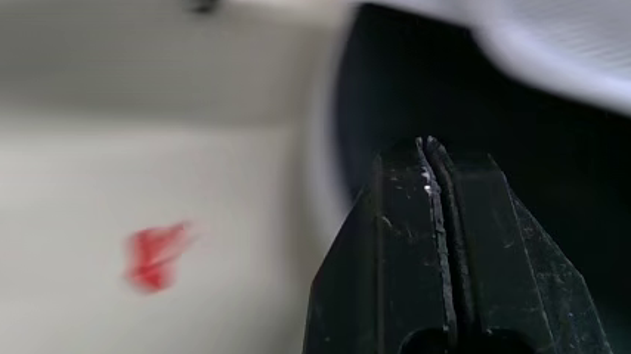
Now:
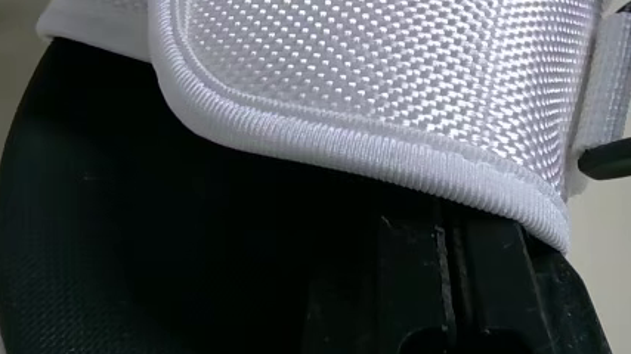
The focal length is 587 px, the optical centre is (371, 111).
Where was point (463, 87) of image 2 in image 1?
out of view
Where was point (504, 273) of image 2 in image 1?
on the gripper
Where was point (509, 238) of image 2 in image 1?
on the gripper
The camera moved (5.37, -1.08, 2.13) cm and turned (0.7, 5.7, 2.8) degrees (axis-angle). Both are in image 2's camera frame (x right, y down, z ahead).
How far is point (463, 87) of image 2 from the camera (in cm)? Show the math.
Same point in image 1: out of view, so can't triangulate
Depth by eye: about 7.3 cm
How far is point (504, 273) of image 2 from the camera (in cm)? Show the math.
Same point in image 1: it moves with the camera, so can't triangulate
Depth by eye: about 6.1 cm
